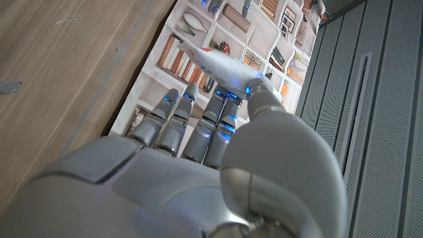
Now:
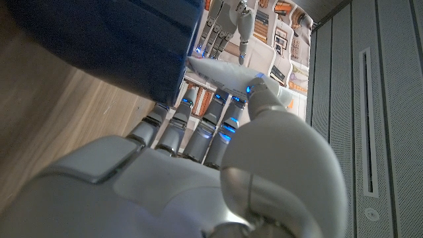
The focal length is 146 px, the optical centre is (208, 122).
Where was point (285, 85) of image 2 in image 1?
[283, 71]
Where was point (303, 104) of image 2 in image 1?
[296, 94]
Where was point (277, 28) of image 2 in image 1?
[287, 7]
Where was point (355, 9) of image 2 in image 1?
[368, 10]
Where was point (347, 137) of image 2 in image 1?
[330, 136]
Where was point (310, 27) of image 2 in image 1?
[321, 15]
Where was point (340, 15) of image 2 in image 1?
[352, 13]
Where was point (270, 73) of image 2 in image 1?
[270, 55]
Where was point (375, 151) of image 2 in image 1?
[352, 152]
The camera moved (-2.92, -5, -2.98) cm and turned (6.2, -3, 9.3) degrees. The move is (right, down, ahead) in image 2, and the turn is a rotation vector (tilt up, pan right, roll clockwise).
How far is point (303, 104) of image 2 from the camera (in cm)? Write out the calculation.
Match in image 1: (296, 94)
Lens distortion: small
With the camera's turn undone = (296, 94) rotated by (-6.2, 3, -9.3) degrees = (300, 95)
Disparity in y = 95 - 104 = -9 px, too small to triangulate
Depth by eye: about 92.3 cm
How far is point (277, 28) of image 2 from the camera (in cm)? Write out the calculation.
Match in image 1: (287, 7)
Lens distortion: small, but non-square pixels can throw off triangulation
Depth by eye: about 99.6 cm
